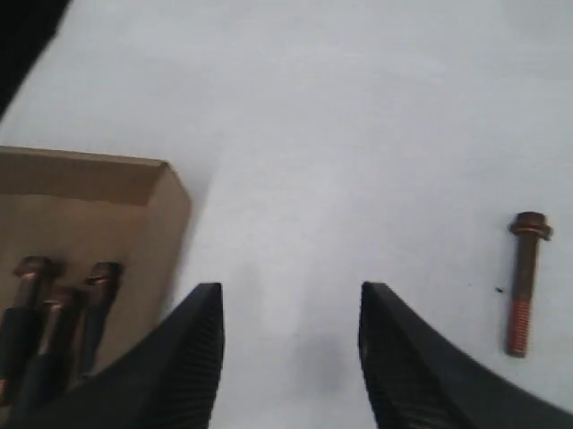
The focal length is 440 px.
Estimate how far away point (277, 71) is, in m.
0.32
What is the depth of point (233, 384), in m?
0.22
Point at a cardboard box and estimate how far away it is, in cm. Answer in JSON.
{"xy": [76, 209], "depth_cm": 27.7}
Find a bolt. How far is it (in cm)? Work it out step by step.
Location: (530, 227)
Edges: (528, 342), (531, 212)
Apparent size = √((531 − 528)² + (342 − 212)²) = 130 px
Real size ≈ 6.9 cm
Depth = focal length × real size ÷ apparent size = 440 × 6.9 ÷ 130 = 23.4 cm
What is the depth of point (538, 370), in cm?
21.6
